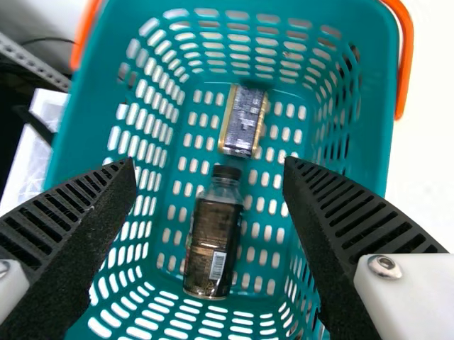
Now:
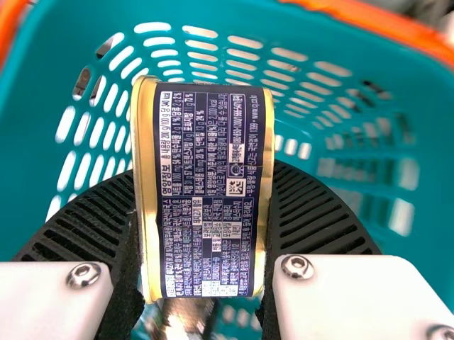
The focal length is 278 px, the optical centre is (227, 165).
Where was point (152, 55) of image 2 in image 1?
[177, 38]
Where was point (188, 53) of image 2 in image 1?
[200, 33]
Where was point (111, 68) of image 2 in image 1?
[148, 44]
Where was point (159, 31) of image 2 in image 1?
[180, 16]
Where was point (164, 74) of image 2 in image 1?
[186, 56]
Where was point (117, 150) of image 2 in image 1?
[153, 110]
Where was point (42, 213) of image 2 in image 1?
[106, 133]
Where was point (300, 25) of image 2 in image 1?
out of view
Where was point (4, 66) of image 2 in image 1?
[91, 27]
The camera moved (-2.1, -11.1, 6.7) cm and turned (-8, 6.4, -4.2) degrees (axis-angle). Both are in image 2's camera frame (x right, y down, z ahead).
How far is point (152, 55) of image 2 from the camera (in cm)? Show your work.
Same point in image 1: (177, 38)
Lens distortion: small
Corrected for the turn = (177, 38) rotated by (8, -6.4, 4.2) degrees = (151, -22)
Parallax in y = -22 - 55 = -77 px
Pixels from centre = -22 - 165 = -187 px
Depth = (focal length · move down - pixels from centre · move ahead) / parallax = (278 · (-11.1) - (-187) · 6.7) / (-77) = (-3085.8 - (-1252.9)) / (-77) = -1832.9 / (-77) = 23.8 cm
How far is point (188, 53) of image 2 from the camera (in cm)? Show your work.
Same point in image 1: (200, 33)
Lens distortion: small
Corrected for the turn = (200, 33) rotated by (8, -6.4, 4.2) degrees = (177, -24)
Parallax in y = -24 - 53 = -77 px
Pixels from centre = -24 - 165 = -189 px
Depth = (focal length · move down - pixels from centre · move ahead) / parallax = (278 · (-11.1) - (-189) · 6.7) / (-77) = (-3085.8 - (-1266.3)) / (-77) = -1819.5 / (-77) = 23.6 cm
